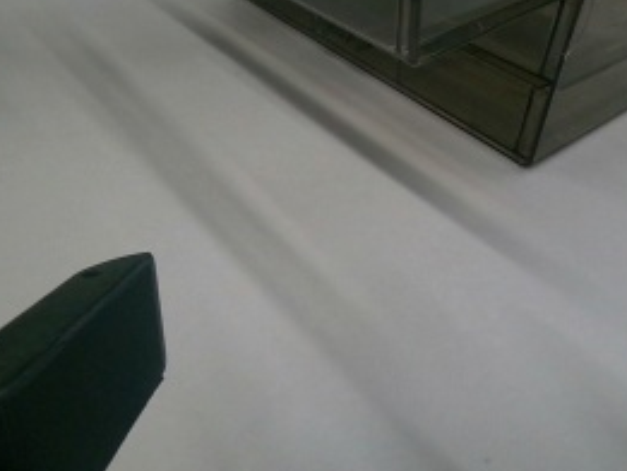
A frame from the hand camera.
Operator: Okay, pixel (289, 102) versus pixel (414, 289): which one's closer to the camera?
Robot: Pixel (414, 289)
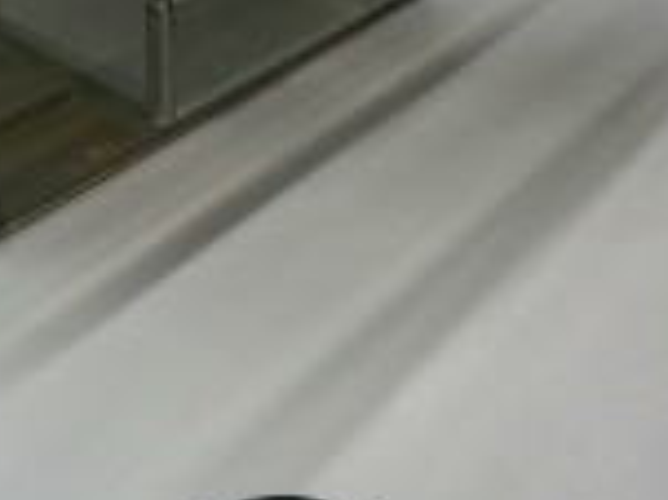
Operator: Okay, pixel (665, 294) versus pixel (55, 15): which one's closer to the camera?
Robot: Pixel (55, 15)
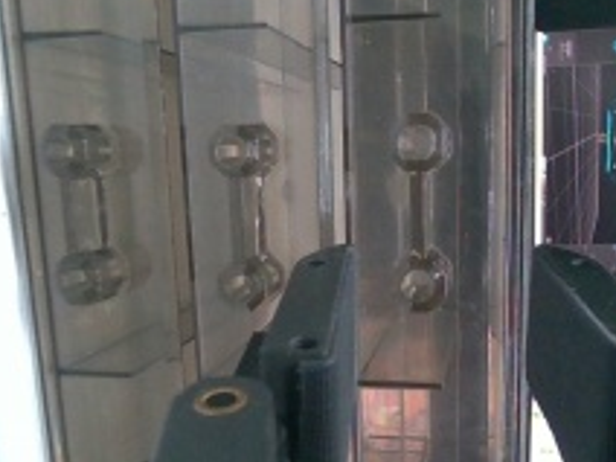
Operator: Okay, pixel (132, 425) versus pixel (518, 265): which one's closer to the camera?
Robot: Pixel (518, 265)
